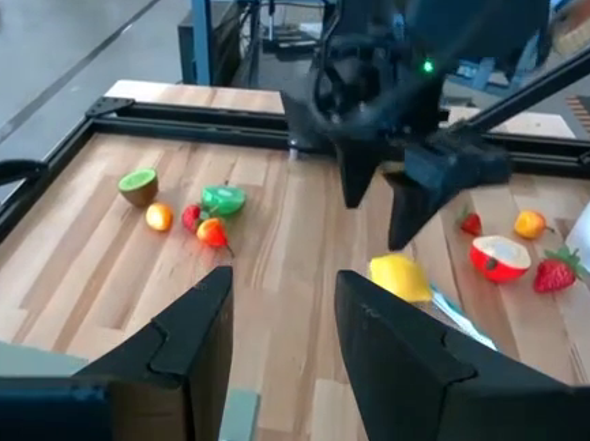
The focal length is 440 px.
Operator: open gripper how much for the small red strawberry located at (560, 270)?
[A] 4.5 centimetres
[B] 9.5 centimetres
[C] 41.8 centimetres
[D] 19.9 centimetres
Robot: A
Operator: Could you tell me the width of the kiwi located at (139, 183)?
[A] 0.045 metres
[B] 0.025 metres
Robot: A
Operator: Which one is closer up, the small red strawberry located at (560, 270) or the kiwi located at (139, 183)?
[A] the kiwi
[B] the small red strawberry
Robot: B
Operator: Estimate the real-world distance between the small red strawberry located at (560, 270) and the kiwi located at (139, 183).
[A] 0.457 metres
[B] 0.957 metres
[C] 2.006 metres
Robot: A
